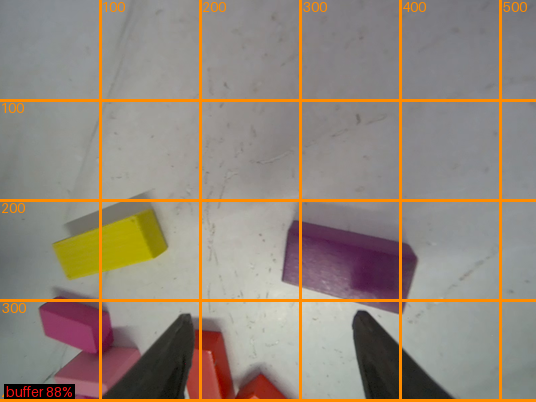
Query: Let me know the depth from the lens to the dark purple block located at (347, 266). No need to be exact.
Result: The dark purple block located at (347, 266) is at a depth of 109 millimeters.
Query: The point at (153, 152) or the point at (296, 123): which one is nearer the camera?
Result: Between the point at (153, 152) and the point at (296, 123), the lens is nearest to the point at (296, 123).
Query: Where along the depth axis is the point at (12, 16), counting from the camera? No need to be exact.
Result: From where the picture was taken, the point at (12, 16) is about 150 millimeters away.
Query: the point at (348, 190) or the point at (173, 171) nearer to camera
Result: Of the point at (348, 190) and the point at (173, 171), the one in front from the camera's view is the point at (348, 190).
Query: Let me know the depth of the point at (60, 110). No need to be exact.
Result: Relative to the camera, the point at (60, 110) sits at a depth of 158 millimeters.
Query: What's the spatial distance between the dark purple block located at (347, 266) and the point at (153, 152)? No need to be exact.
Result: The estimated distance from the point at (153, 152) to the dark purple block located at (347, 266) is 130 millimeters.
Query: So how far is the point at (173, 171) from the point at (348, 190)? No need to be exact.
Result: The point at (173, 171) and the point at (348, 190) are 105 millimeters apart.
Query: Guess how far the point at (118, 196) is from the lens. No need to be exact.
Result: The point at (118, 196) has a depth from the camera of 161 millimeters.
